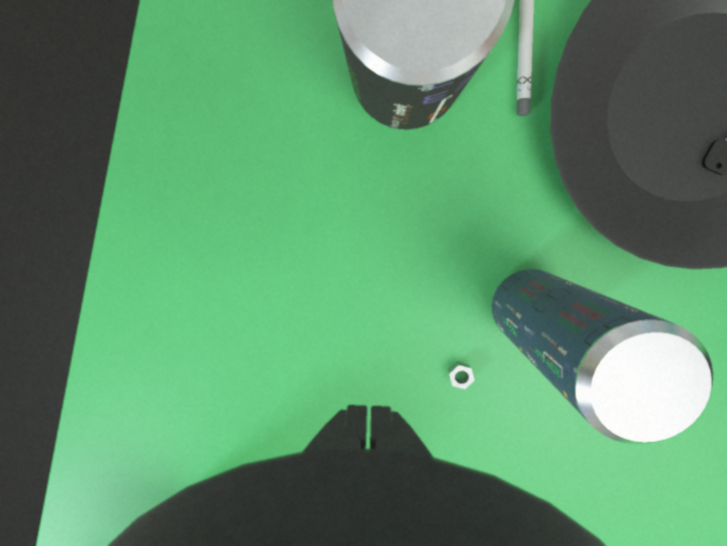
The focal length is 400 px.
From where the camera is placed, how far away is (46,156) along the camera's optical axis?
1200 millimetres

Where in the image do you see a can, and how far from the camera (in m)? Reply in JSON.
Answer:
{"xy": [606, 356], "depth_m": 0.154}

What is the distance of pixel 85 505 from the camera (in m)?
0.332

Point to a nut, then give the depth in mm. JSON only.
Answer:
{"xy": [462, 381], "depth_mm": 295}

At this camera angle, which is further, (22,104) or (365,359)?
(22,104)

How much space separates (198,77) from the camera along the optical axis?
27.2 cm

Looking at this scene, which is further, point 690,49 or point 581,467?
point 581,467

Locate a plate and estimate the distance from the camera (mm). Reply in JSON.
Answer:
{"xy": [646, 126], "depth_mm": 261}

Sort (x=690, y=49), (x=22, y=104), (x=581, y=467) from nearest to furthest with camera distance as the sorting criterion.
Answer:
(x=690, y=49) < (x=581, y=467) < (x=22, y=104)

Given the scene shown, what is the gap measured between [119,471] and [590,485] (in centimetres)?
37.5

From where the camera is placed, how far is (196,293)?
29.7cm

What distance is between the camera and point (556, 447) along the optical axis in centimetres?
30.5

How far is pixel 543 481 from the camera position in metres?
0.310

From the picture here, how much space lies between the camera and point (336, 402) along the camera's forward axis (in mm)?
307

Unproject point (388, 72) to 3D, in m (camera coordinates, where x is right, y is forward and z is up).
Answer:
(0.010, 0.165, 0.083)

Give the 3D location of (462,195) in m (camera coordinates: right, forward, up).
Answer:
(0.069, 0.277, 0.054)

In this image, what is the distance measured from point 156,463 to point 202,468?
0.125 ft

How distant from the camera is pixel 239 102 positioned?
0.897ft

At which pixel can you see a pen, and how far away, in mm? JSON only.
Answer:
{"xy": [524, 57], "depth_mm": 253}

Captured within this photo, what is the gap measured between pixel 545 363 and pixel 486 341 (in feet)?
0.337

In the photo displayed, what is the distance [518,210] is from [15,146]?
151.3cm
